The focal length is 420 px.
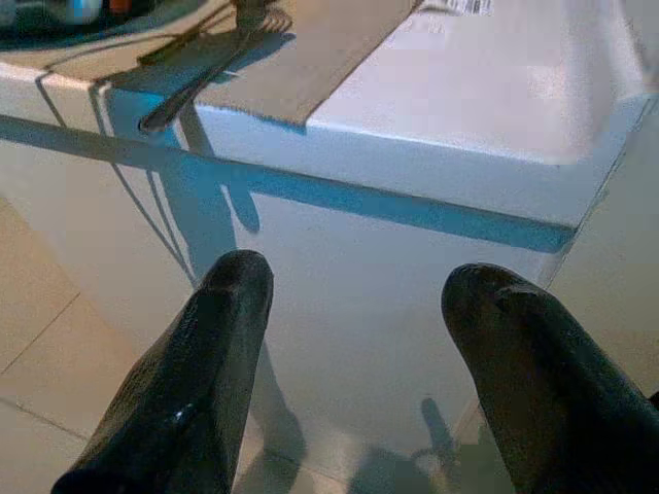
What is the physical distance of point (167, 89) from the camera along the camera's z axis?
0.258 meters

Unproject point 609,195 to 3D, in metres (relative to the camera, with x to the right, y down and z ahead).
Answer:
(0.125, -0.021, 0.186)

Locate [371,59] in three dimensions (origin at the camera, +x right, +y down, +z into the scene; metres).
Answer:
(0.027, -0.121, 0.276)

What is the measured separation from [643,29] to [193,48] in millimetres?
273

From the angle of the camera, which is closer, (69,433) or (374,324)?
(374,324)

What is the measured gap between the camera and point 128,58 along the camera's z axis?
29.9 cm

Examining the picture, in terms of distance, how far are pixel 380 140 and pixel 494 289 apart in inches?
5.39

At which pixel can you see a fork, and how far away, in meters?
[185, 95], 0.249 meters

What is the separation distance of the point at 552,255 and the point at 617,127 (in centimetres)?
8.1

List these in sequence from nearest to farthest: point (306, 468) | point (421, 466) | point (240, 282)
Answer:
point (240, 282), point (421, 466), point (306, 468)

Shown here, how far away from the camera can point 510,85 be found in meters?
0.237

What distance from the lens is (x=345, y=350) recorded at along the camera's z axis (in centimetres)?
40.5

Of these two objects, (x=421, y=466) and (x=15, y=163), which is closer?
(x=15, y=163)

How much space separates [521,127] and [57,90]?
287 mm

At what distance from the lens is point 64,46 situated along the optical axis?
32.6 cm

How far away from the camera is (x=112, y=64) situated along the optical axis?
29.3 cm

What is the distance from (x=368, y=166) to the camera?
0.217m

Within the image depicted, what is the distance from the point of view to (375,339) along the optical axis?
14.46 inches
